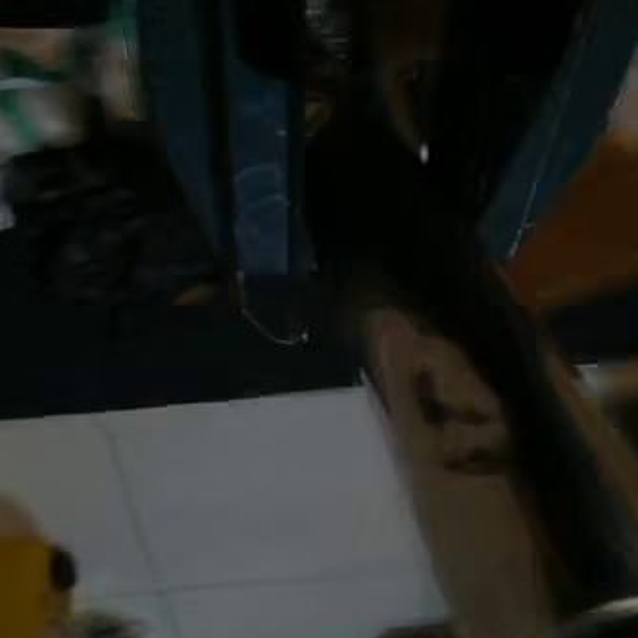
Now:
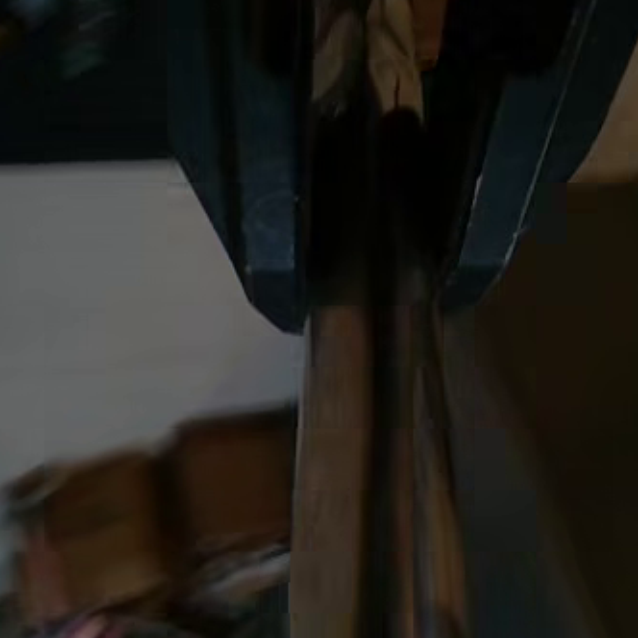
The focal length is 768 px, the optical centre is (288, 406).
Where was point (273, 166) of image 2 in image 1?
on the gripper
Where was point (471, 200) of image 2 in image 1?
on the gripper
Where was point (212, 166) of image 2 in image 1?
on the gripper
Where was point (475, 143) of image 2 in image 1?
on the gripper
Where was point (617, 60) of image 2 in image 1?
on the gripper
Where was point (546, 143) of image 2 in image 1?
on the gripper
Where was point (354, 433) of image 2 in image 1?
moved
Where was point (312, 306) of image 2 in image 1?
on the gripper
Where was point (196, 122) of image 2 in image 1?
on the gripper
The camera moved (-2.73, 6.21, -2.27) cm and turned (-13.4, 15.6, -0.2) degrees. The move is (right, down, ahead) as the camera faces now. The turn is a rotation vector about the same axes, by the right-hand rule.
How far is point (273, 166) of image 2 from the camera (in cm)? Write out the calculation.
Match in image 1: it moves with the camera, so can't triangulate
Depth ≈ 7.3 cm
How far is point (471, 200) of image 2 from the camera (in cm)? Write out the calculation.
Match in image 1: it moves with the camera, so can't triangulate
Depth ≈ 7.4 cm
